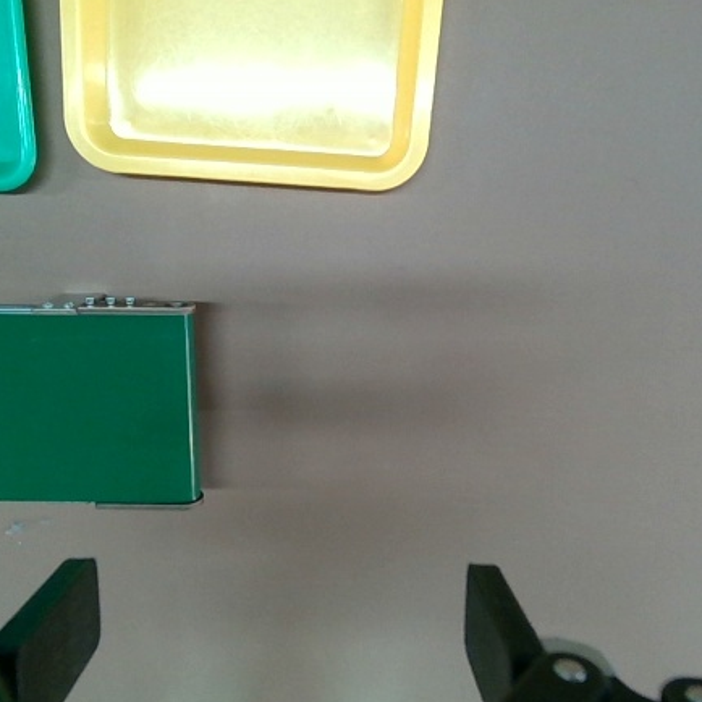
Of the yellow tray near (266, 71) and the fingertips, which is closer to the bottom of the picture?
the fingertips
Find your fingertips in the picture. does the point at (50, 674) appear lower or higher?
lower
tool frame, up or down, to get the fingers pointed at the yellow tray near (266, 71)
up
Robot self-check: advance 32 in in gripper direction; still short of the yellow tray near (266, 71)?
nope
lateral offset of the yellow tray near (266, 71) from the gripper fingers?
0.033 m left
